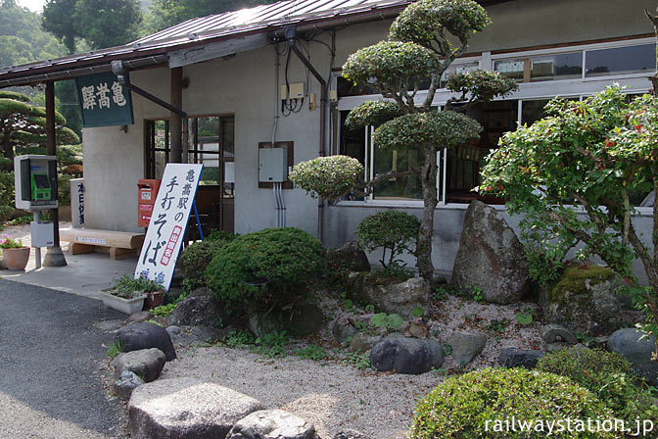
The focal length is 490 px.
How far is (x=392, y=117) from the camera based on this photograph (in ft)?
21.3

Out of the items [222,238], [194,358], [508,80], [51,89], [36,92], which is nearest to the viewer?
[194,358]

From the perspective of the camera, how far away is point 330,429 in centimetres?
342

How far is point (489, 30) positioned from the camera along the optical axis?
694 cm

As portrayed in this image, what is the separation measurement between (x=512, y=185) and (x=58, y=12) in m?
40.4

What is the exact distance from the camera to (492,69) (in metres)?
6.99

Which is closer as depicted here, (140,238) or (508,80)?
(508,80)

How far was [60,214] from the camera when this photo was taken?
18.5 metres

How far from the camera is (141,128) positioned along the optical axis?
1061 centimetres

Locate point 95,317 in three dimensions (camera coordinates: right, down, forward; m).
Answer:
(-2.96, 1.25, 6.18)

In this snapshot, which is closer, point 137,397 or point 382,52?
point 137,397

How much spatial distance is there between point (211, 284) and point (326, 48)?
470cm

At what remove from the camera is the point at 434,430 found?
8.78 ft

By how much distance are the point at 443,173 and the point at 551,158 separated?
4.24m

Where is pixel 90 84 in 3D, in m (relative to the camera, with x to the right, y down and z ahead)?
(-4.45, -2.51, 9.10)

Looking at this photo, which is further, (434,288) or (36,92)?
(36,92)

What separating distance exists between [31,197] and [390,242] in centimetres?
665

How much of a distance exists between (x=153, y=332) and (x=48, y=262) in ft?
18.6

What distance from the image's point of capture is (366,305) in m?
6.02

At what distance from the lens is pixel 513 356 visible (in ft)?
13.9

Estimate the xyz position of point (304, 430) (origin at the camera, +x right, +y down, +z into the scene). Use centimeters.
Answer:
(-16, 133, 306)

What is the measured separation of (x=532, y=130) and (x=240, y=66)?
6978mm

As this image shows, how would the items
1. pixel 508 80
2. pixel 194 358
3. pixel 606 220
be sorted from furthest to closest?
pixel 508 80
pixel 194 358
pixel 606 220
